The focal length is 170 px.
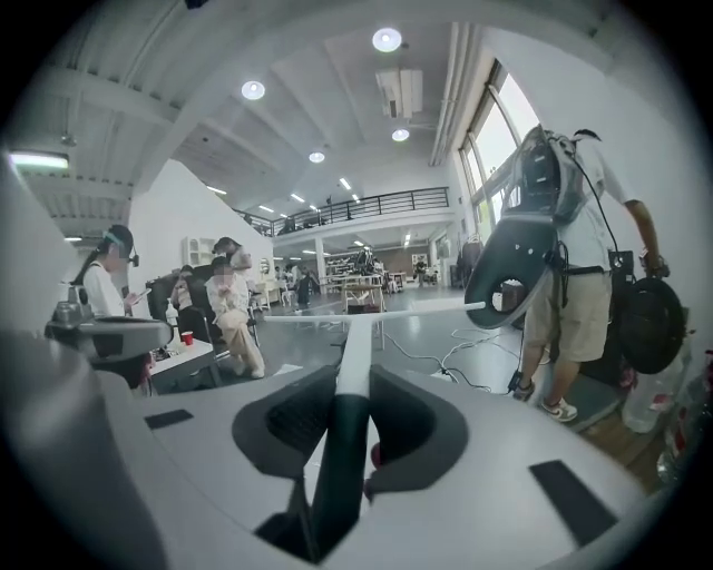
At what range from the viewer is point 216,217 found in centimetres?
338.1

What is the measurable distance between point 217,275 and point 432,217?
17.996ft

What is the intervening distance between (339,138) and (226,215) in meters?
4.230

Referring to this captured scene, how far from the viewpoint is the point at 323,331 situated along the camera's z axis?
233.1 centimetres

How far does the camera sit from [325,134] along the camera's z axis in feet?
14.222

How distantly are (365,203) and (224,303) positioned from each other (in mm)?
5399

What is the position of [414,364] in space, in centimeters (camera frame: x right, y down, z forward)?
(49.5, 66.5, 134.2)

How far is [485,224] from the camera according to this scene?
343.3cm

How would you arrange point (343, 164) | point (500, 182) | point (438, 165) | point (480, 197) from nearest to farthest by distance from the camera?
point (500, 182) → point (480, 197) → point (438, 165) → point (343, 164)

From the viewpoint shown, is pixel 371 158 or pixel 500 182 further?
pixel 371 158

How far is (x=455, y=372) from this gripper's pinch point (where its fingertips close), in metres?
1.448

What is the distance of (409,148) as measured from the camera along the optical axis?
14.863ft

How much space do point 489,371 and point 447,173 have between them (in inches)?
220.62

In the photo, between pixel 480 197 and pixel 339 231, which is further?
pixel 339 231

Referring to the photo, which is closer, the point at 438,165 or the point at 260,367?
the point at 260,367

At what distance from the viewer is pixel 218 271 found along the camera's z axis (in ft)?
4.135

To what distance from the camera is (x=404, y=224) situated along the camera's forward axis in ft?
16.875

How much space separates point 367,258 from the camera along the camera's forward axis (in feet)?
7.950

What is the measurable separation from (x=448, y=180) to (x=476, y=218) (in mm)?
1672

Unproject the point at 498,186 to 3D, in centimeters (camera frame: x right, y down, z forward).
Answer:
(280.4, -198.8, 251.3)

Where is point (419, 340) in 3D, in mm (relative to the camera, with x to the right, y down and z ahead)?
(693, 593, 1784)

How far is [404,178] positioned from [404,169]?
1.081ft

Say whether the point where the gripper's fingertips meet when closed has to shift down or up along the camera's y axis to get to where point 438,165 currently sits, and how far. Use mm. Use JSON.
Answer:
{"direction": "up", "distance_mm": 4010}

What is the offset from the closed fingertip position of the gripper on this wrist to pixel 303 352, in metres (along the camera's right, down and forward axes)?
(-0.572, 0.662, 1.641)

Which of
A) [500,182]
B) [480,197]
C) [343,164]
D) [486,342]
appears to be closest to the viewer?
[486,342]

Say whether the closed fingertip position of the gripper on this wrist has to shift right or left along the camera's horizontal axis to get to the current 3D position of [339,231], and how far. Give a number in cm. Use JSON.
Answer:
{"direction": "left", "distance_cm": 59.6}

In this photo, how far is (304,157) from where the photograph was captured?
5151 millimetres
